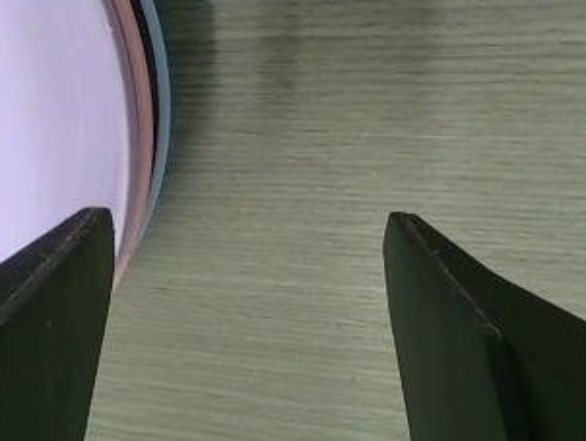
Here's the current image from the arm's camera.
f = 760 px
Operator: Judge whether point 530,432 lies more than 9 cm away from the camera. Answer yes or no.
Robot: no
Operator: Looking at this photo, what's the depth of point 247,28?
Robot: 22.5 cm
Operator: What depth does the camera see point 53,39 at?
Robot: 21.5 cm
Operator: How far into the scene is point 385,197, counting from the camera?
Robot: 23.8 cm
